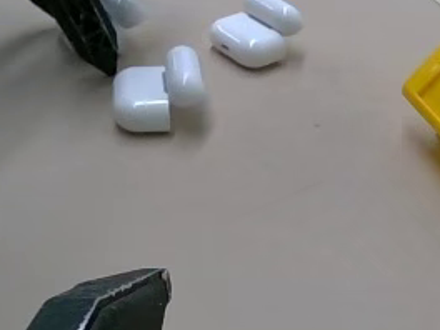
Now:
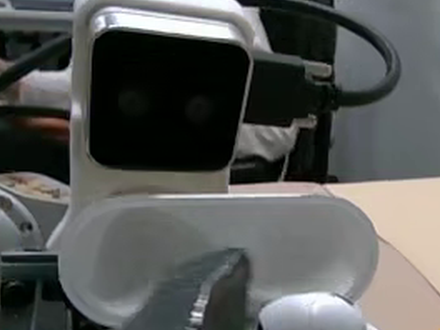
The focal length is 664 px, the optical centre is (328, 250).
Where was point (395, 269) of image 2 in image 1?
[414, 3]
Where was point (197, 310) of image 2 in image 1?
on the gripper
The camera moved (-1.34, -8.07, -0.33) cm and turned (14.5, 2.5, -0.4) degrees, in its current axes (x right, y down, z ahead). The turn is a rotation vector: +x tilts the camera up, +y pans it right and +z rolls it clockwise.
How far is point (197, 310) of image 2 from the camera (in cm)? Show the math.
Match in image 1: it moves with the camera, so can't triangulate
Depth ≈ 7.4 cm
